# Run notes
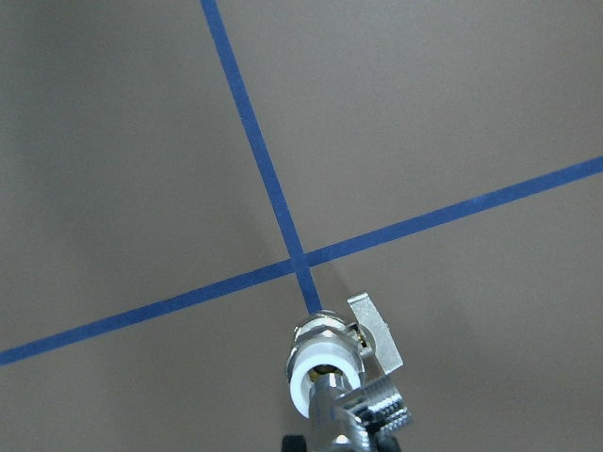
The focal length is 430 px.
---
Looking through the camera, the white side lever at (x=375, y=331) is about 0.246 metres away.
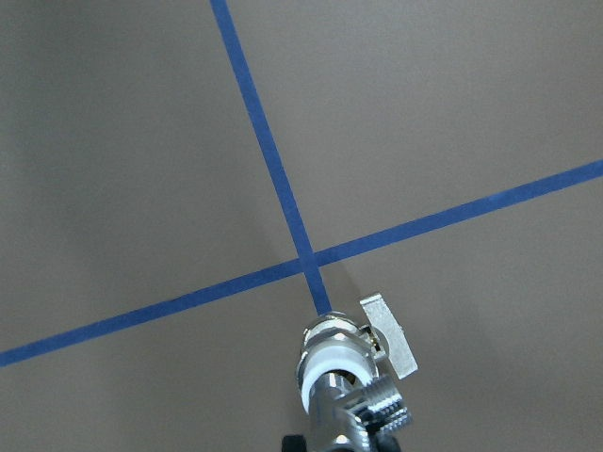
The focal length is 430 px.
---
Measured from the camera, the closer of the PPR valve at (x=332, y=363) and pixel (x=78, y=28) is the PPR valve at (x=332, y=363).
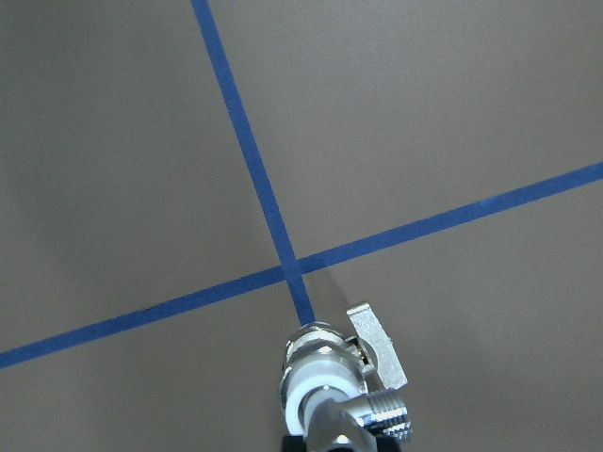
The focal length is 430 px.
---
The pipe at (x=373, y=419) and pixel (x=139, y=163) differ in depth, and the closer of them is the pipe at (x=373, y=419).
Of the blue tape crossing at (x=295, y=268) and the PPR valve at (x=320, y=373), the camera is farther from the blue tape crossing.
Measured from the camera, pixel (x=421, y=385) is 0.270 metres away.
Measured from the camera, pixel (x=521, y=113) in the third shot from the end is 0.282 metres away.
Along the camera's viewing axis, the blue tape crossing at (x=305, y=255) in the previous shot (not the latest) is 0.287 metres out.
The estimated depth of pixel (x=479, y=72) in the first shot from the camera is 0.284 metres.
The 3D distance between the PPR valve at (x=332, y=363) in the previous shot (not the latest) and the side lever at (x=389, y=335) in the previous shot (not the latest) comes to 0.049 metres.
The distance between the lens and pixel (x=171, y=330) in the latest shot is 0.276 metres.
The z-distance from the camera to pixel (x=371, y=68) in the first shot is 0.289 metres.
